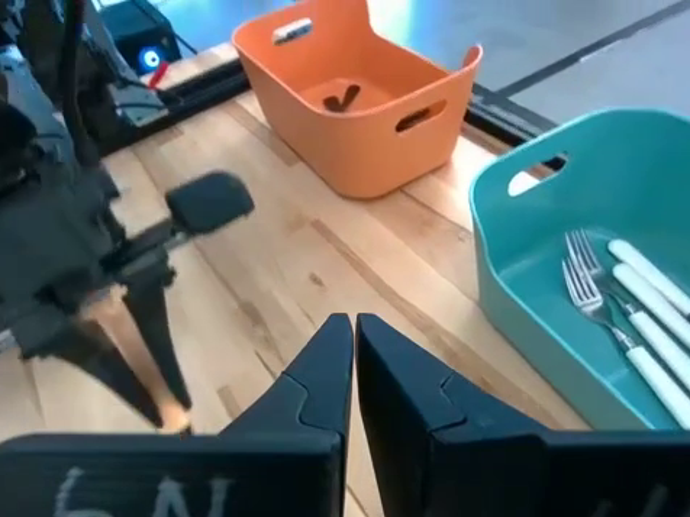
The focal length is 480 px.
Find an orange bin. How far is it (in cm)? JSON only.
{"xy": [313, 51], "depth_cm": 63.2}
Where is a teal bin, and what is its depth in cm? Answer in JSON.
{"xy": [668, 187], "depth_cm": 36.7}
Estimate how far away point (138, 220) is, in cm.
54.5
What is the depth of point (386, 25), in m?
2.732
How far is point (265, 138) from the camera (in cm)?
61.7
